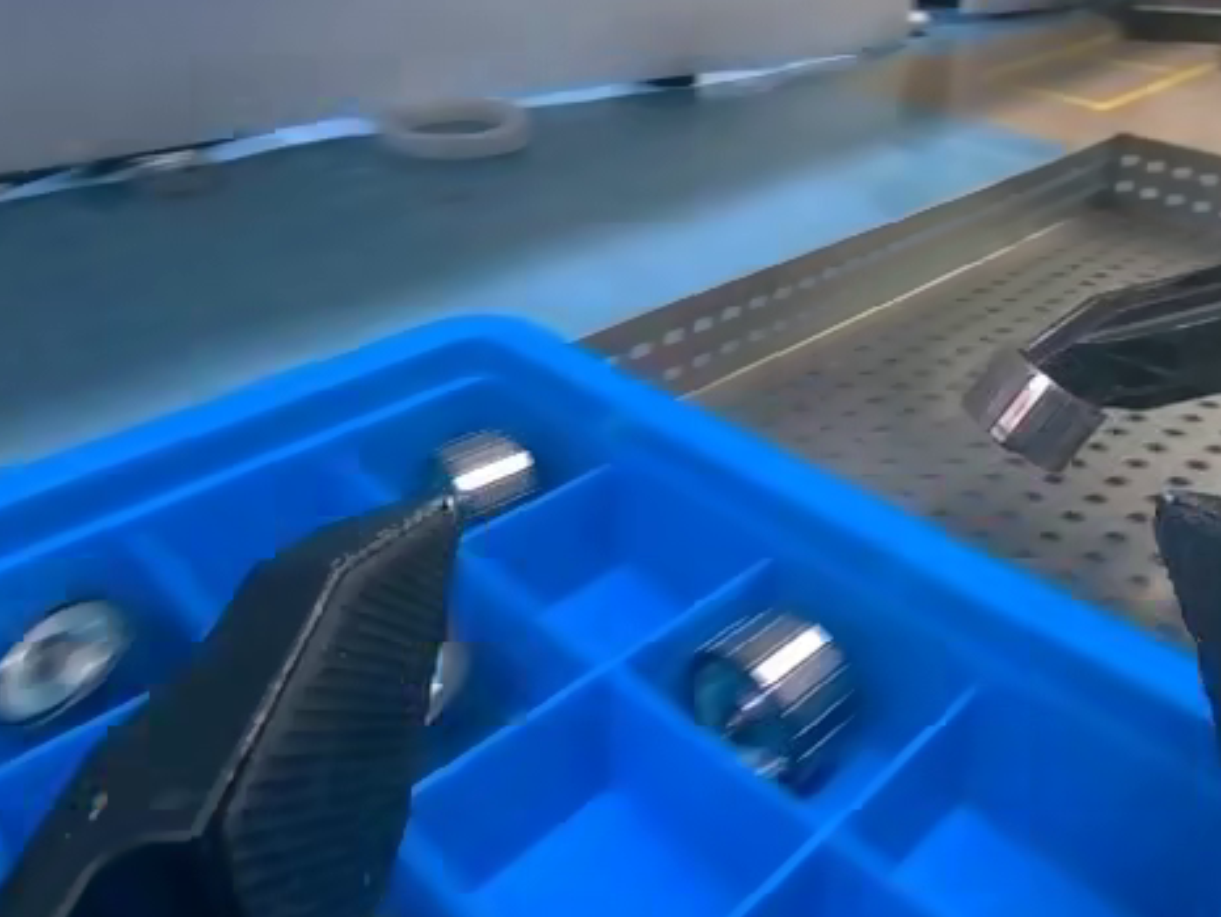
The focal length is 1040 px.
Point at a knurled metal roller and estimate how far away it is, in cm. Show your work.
Pixel: (774, 687)
Edge pixels: (718, 636), (837, 743)
Size in pixels = sqrt((837 - 718)**2 + (743 - 636)**2) = 160 px
Physical size ~ 3.4 cm
Distance from the camera = focal length * physical size / size in pixels = 1040 * 3.4 / 160 = 22.1 cm
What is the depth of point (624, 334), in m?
0.35
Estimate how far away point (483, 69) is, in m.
0.66
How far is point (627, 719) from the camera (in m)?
0.21
